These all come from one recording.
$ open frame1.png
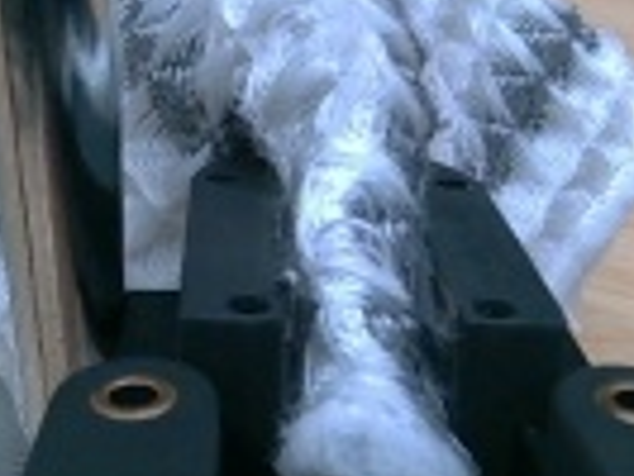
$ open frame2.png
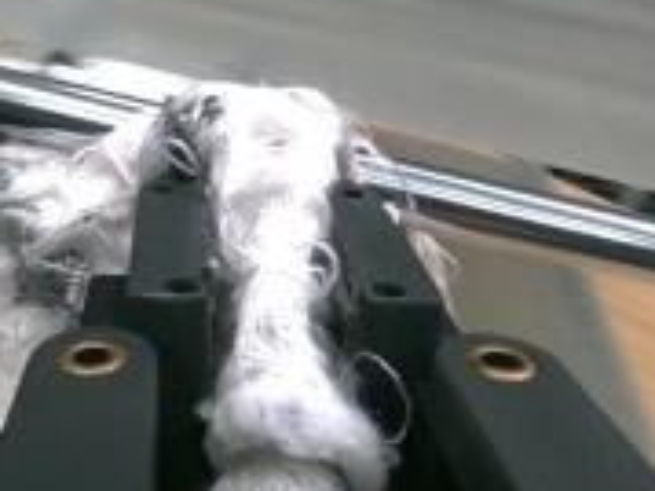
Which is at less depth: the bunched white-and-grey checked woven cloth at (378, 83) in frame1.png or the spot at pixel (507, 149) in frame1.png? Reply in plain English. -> I'd say the bunched white-and-grey checked woven cloth at (378, 83) in frame1.png.
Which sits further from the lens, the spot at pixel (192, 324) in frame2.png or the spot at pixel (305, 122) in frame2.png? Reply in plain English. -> The spot at pixel (305, 122) in frame2.png is the more distant one.
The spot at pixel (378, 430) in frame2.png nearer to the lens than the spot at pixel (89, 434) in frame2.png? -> no
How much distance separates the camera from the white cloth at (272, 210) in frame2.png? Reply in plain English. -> Close to 9.3cm.
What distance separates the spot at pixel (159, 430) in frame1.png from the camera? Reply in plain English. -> 6.9cm.
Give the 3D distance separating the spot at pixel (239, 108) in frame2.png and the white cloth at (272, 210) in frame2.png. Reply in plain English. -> About 1.6cm, straight-line.
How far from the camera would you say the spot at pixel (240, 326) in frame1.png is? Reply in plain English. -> Looks like 7.8cm.
